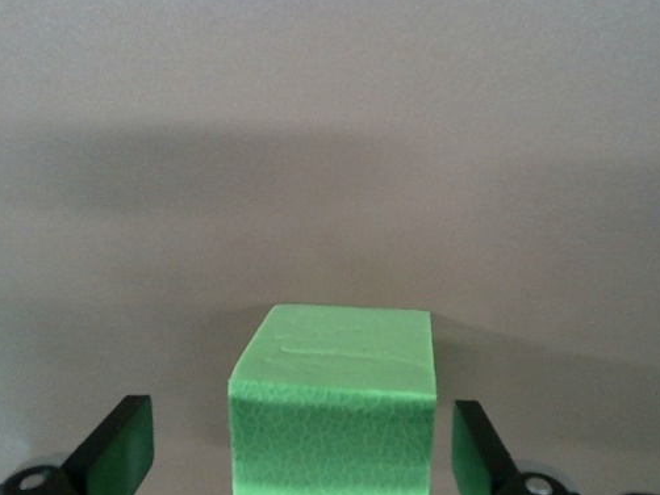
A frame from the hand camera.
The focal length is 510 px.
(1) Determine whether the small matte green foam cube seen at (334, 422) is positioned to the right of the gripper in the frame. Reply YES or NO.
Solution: YES.
